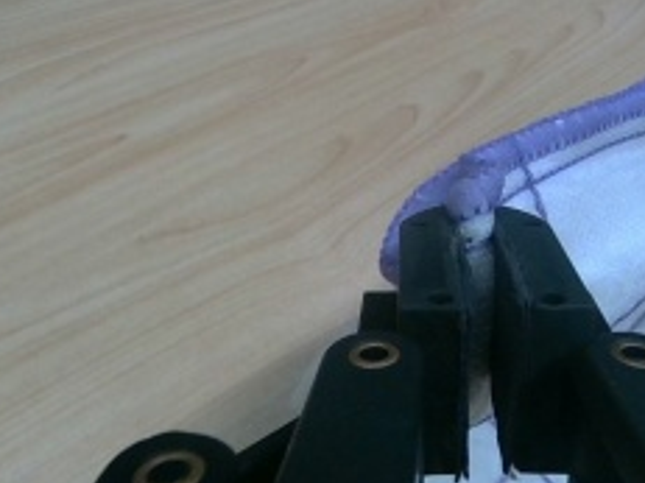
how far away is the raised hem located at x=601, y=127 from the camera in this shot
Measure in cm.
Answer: The raised hem located at x=601, y=127 sits about 11 centimetres away.
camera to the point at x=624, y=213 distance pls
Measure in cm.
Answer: Looks like 11 centimetres.
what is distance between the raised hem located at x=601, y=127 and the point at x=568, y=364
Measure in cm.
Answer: 6 centimetres
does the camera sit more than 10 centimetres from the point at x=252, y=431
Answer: yes
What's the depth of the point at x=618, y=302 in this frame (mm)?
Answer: The camera is 109 millimetres from the point at x=618, y=302.
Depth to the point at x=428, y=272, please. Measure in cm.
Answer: I'd say 8 centimetres.
